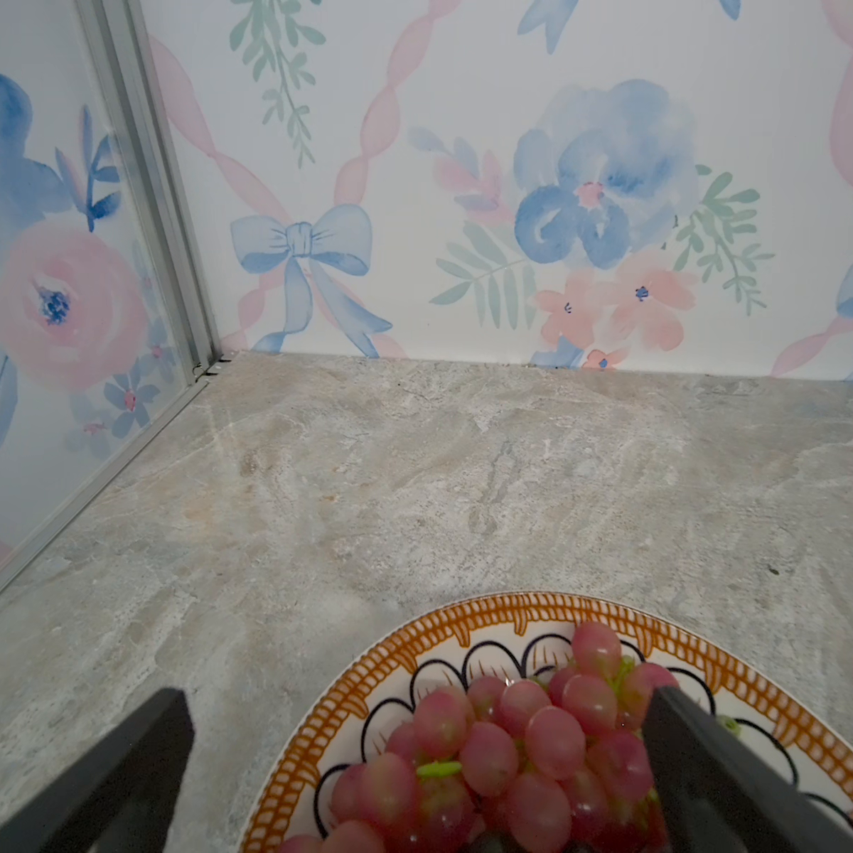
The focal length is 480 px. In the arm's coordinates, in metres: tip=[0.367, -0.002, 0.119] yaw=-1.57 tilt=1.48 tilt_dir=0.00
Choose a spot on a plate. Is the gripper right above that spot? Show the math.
Plate: pixel (504, 635)
Spot straight below the gripper: below the image
Offset right in the image: about 0.032 m
Offset up in the image: about 0.066 m
Image right, in the arm's axes = (cos(yaw), sin(yaw)) = (cos(-1.57), sin(-1.57)) = (0.001, -1.000)
Image up, in the arm's axes = (-sin(yaw), cos(yaw)) = (1.000, 0.001)
Move = offset right * image right + offset up * image up = 0.032 * (0.001, -1.000) + 0.066 * (1.000, 0.001) = (0.066, -0.032) m
Target = tip + move = (0.367, -0.002) + (0.066, -0.032) = (0.433, -0.034) m
Distance to move = sqrt(0.066^2 + (-0.032)^2) = 0.073 m
Lined up (within 0.02 m)? 0.073 >= 0.02, so no
